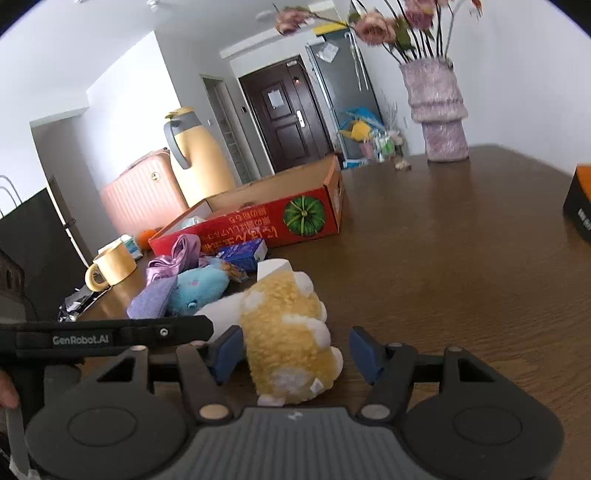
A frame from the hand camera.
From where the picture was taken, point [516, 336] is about 14.1 cm away.
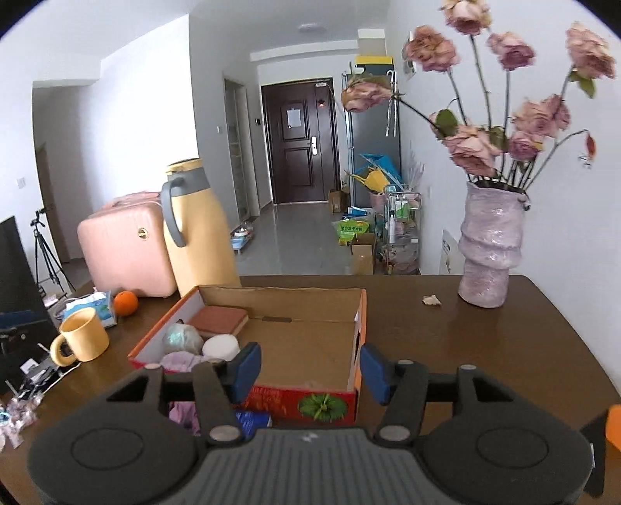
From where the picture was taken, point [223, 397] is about 7.8 cm away.
